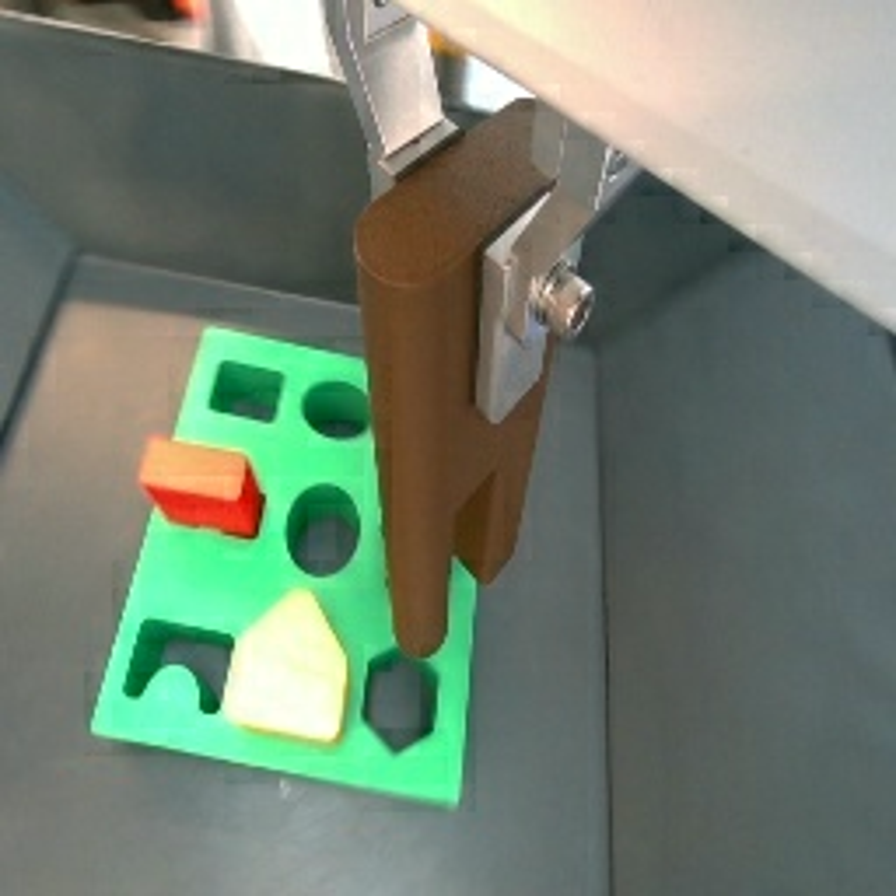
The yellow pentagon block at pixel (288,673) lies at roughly 0.303 metres from the camera.
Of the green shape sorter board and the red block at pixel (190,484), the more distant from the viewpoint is the green shape sorter board.
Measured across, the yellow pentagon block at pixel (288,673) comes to 0.062 metres.
